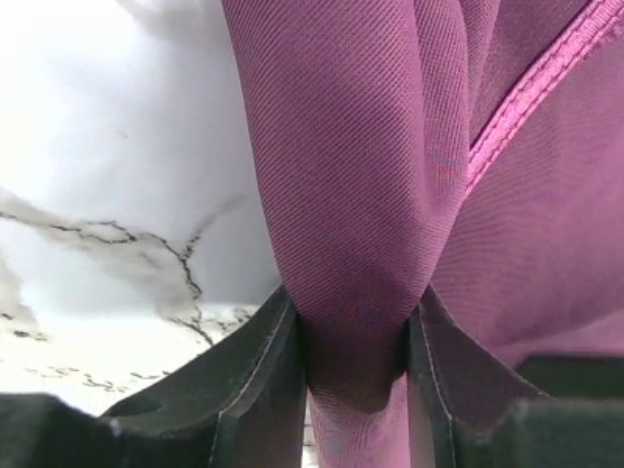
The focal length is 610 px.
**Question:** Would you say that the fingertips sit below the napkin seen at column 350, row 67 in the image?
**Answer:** yes

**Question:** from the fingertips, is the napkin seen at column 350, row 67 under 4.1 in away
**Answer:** yes

